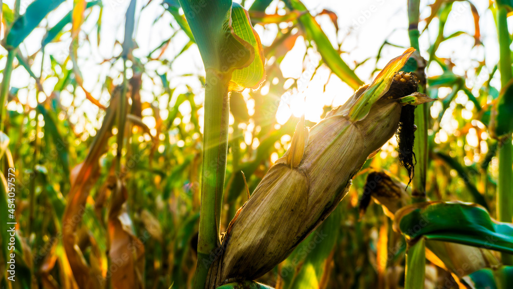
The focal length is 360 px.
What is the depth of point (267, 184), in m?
0.299
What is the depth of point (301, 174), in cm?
29.6
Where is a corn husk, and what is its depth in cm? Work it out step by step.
Location: (311, 179)
Edges: (214, 284), (409, 50)
Apparent size = √((409 - 214)² + (284 - 50)²) = 305 px
True size ≈ 25.0 cm
Distance = focal length · true size / apparent size = 360 · 25.0 / 305 = 29.5 cm
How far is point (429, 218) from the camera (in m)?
0.372
